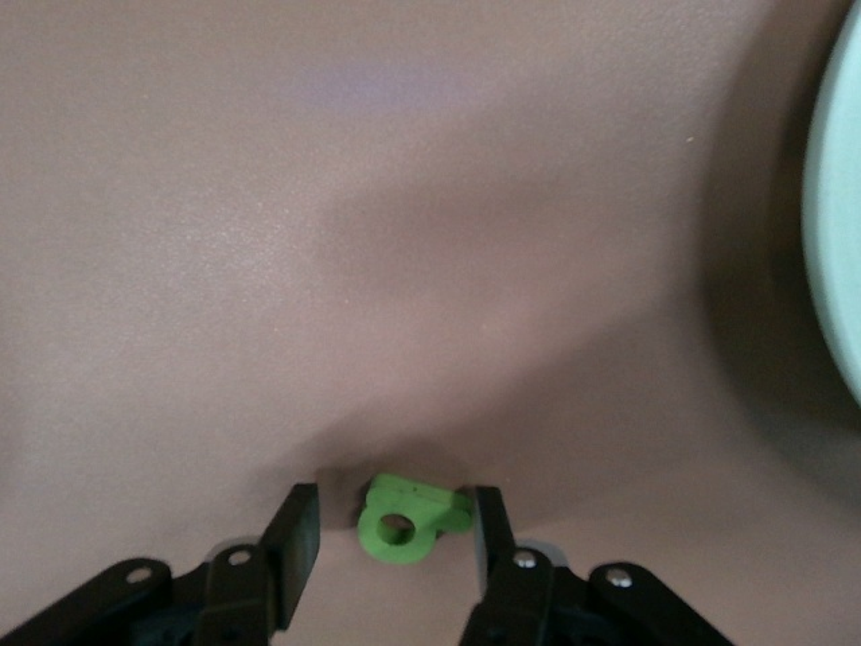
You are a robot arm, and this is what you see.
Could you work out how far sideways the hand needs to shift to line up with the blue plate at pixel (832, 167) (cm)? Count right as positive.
+9.8
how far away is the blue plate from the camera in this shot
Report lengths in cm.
11.4
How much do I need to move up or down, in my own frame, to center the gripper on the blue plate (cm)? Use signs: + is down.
-10.0
